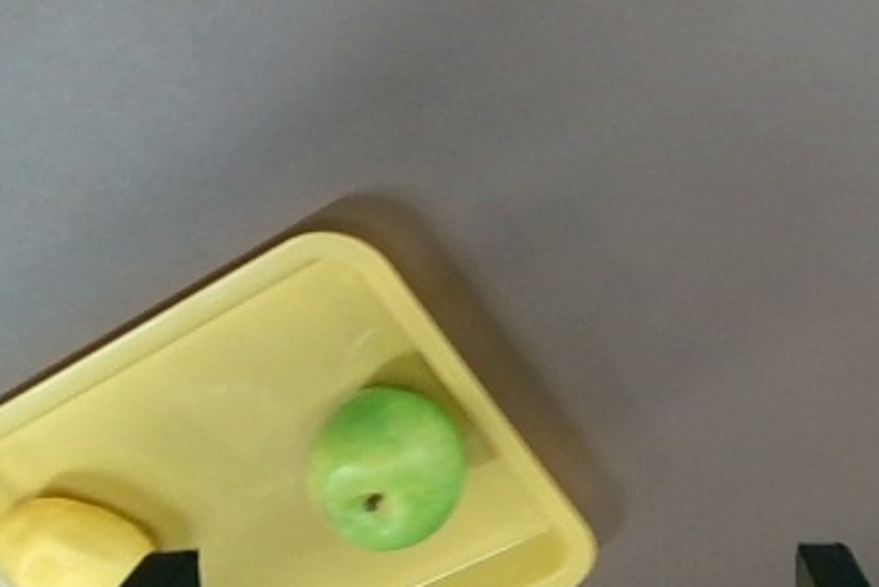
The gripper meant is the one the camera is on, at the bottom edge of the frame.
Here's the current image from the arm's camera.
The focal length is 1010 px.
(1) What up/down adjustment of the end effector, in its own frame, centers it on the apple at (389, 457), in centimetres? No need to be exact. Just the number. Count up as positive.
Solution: -11
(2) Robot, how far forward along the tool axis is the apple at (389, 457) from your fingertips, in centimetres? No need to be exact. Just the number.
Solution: 33
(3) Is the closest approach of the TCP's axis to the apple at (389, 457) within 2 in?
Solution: no
